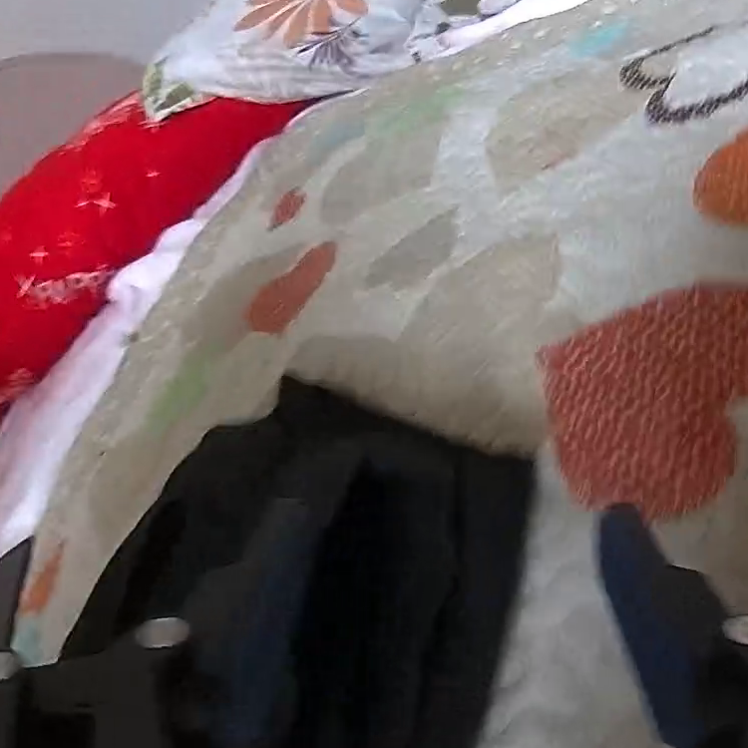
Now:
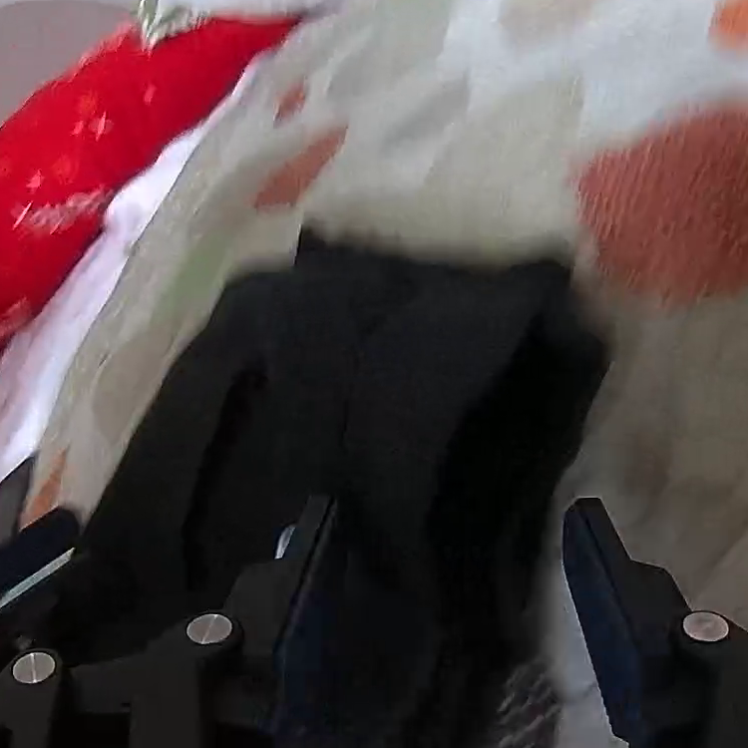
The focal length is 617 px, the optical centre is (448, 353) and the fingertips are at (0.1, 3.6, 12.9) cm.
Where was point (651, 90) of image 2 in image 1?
[630, 252]
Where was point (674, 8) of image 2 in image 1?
[661, 152]
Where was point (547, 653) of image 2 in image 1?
out of view
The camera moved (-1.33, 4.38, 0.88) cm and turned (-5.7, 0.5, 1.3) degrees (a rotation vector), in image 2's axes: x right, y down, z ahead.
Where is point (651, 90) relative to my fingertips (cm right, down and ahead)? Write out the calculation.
Match in image 1: (630, 252)
Lens distortion: too large to triangulate
Depth by eye: about 22.3 cm
Right of the camera: about 8.2 cm
Down from the camera: about -10.6 cm
Offset = (right, down, depth) - fingertips = (8.2, -10.6, 22.3) - (0.1, 3.6, 12.9) = (8.1, -14.2, 9.4) cm
Between the fingers? no
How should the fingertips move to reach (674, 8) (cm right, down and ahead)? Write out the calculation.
Match in image 1: (661, 152)
Lens distortion: too large to triangulate
Depth by eye: about 24.7 cm
Right of the camera: about 10.8 cm
Down from the camera: about -16.5 cm
Offset = (right, down, depth) - fingertips = (10.8, -16.5, 24.7) - (0.1, 3.6, 12.9) = (10.7, -20.1, 11.8) cm
Between the fingers? no
